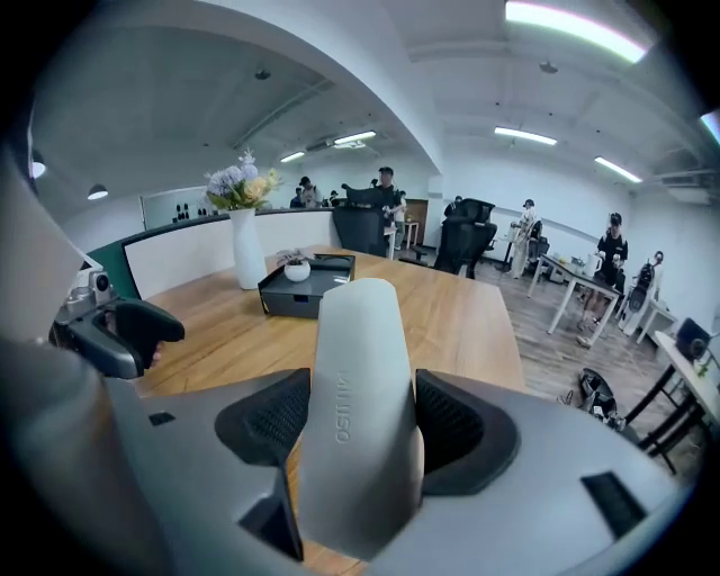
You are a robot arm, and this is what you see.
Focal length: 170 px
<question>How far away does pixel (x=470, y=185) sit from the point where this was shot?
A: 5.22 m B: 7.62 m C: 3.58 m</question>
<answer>C</answer>
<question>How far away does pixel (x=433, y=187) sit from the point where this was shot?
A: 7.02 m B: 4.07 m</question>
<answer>B</answer>
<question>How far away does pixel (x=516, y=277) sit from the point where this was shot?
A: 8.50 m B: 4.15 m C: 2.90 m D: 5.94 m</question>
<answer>C</answer>
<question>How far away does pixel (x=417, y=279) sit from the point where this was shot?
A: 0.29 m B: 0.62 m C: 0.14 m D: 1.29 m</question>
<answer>B</answer>
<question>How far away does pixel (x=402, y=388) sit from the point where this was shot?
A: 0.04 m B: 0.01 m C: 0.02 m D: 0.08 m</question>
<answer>D</answer>
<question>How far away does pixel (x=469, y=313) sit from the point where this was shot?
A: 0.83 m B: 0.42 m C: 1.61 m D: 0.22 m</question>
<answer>B</answer>
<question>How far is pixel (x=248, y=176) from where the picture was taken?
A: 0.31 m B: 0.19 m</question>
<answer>A</answer>
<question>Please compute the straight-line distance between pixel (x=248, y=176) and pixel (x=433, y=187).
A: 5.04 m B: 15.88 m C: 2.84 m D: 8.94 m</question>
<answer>A</answer>
